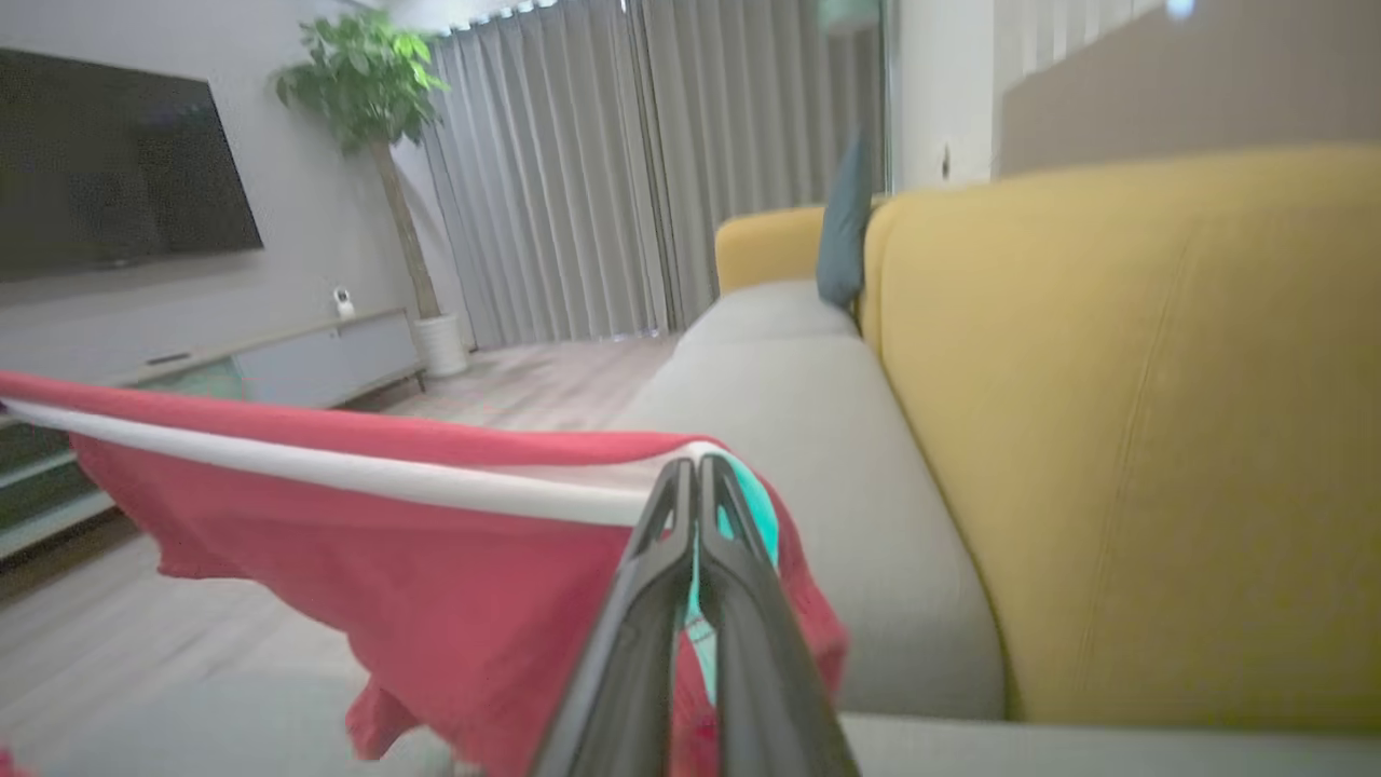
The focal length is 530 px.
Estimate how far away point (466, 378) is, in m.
3.271
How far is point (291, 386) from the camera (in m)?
2.276
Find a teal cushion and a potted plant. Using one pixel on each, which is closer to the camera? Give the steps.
Teal cushion: at (850, 192), depth ≈ 158.2 cm
Potted plant: at (361, 82), depth ≈ 275.7 cm
Compare the depths: 158.2 < 275.7
Closer: teal cushion
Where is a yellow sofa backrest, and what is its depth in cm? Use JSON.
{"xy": [1119, 314], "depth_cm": 34.0}
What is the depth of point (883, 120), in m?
3.150
